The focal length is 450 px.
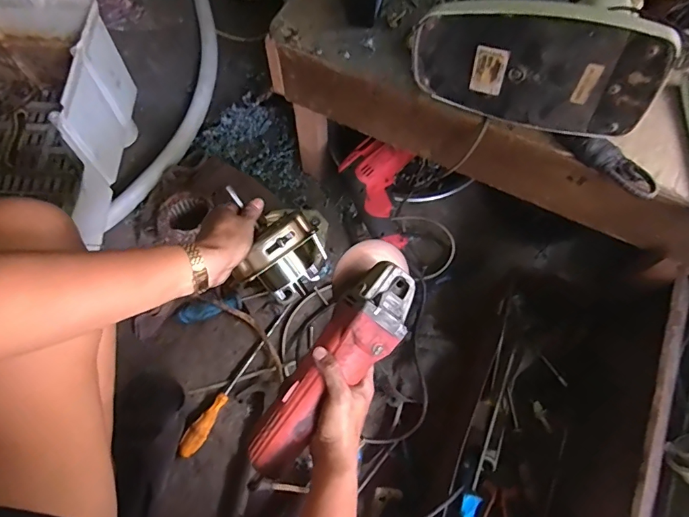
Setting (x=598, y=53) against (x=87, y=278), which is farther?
(x=598, y=53)

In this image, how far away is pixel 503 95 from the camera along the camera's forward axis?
0.50 metres

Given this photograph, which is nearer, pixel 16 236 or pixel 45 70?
pixel 16 236

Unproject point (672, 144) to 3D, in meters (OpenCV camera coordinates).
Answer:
(0.363, -0.125, 0.527)

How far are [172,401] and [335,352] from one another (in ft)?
1.19

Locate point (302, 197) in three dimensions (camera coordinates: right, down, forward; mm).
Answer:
(-82, -116, 866)

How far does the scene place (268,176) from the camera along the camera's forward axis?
2.895 feet

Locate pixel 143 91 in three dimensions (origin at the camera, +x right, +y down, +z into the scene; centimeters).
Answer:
(-43.3, -35.7, 96.2)

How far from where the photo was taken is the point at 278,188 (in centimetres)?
87.7

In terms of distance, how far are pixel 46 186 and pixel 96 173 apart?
149mm

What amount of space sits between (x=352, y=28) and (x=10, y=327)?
20.05 inches

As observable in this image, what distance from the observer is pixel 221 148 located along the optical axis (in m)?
0.90

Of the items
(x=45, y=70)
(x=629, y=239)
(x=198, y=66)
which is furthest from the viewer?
(x=198, y=66)

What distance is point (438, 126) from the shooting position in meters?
0.58

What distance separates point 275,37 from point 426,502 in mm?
637

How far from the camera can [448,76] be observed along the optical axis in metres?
0.52

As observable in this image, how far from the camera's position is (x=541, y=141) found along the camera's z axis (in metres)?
0.53

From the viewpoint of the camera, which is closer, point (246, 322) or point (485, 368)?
point (485, 368)

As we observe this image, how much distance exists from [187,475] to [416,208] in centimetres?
59.4

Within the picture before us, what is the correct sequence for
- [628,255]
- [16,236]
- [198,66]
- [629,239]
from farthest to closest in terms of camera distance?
[198,66] → [628,255] → [629,239] → [16,236]

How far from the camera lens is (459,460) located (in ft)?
1.91

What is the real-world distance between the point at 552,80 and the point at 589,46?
43 mm

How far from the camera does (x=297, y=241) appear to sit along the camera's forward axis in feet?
1.67
